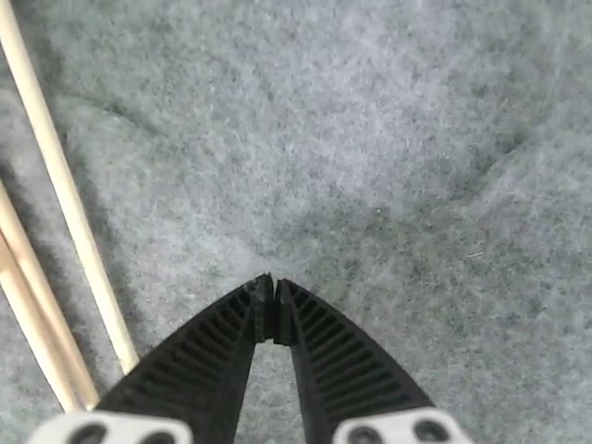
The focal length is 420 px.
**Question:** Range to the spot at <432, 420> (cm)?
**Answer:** Approx. 7.5 centimeters

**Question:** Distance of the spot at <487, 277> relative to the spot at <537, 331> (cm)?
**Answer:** Approx. 2.8 centimeters

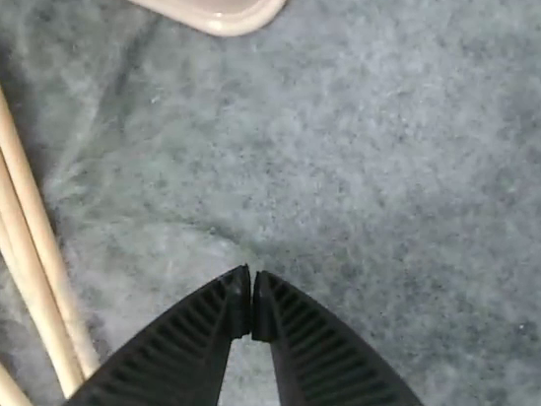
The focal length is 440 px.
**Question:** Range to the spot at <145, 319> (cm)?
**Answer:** Approx. 13.3 centimeters

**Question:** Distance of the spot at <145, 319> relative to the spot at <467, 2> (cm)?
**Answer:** Approx. 13.4 centimeters

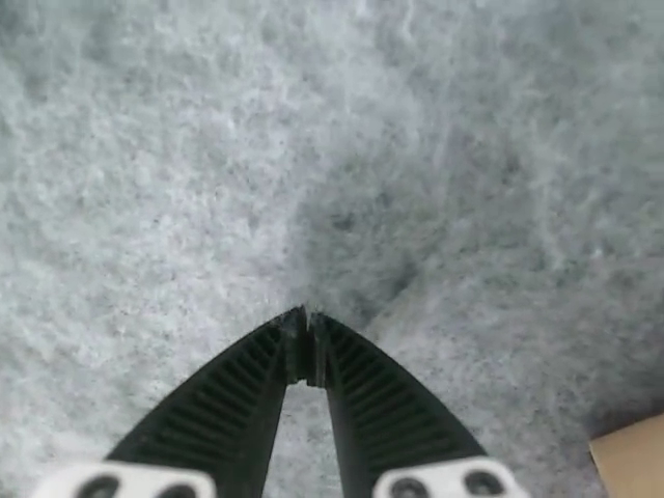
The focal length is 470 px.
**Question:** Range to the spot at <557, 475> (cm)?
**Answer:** Approx. 14.2 centimeters

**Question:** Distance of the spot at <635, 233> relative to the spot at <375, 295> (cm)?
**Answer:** Approx. 6.7 centimeters

